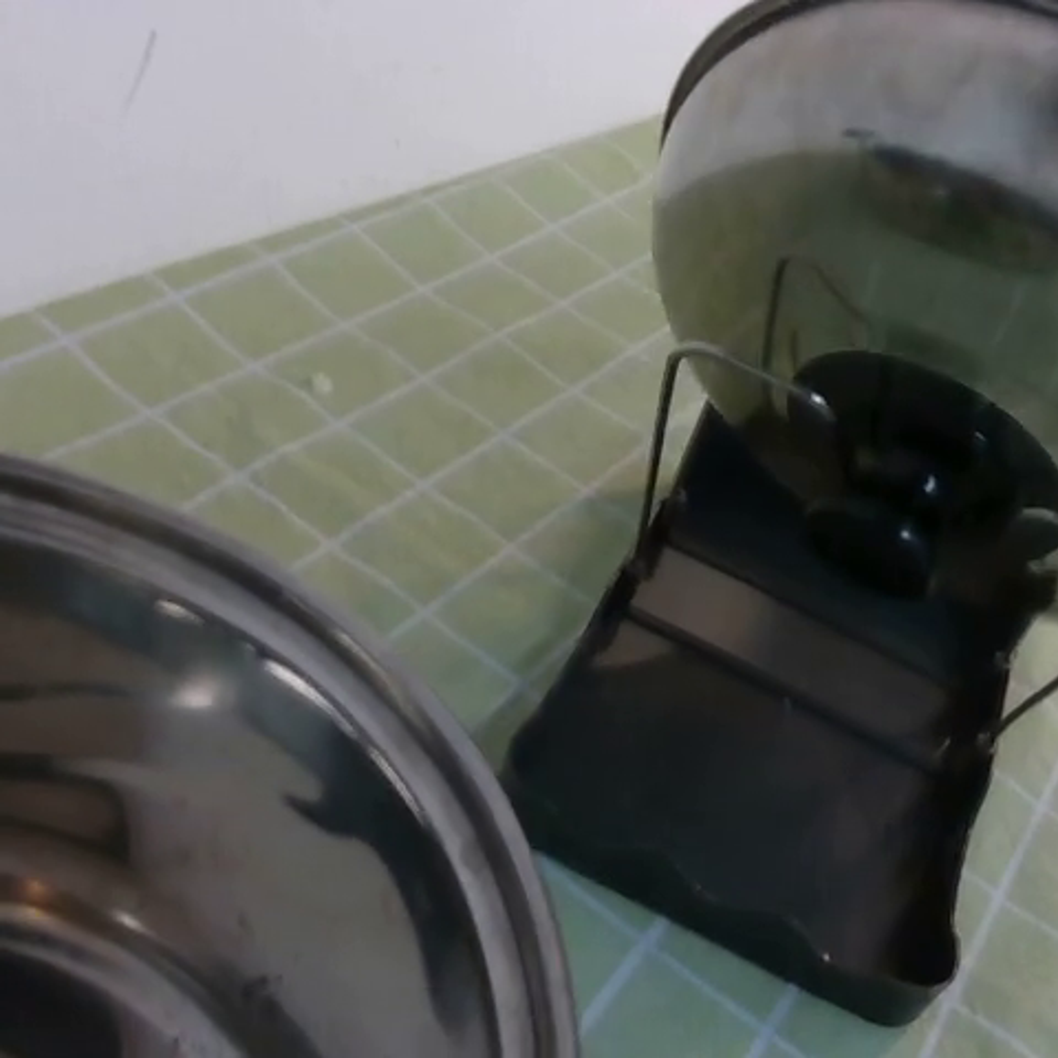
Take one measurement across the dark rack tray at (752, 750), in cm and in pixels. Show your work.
True size ≈ 15.3 cm
Opposite edges: (595, 612), (968, 830)
Size in pixels = √((968 - 595)² + (830 - 612)²) = 432 px
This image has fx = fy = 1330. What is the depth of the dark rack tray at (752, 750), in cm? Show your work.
Depth = focal length × true size / size in pixels = 1330 × 15.3 / 432 = 47.1 cm
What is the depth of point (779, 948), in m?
0.41
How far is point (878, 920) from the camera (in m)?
0.42
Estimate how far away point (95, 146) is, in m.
0.48
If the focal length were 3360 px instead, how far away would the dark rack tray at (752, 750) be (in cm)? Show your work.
Depth = focal length × true size / size in pixels = 3360 × 15.3 / 432 = 119.0 cm
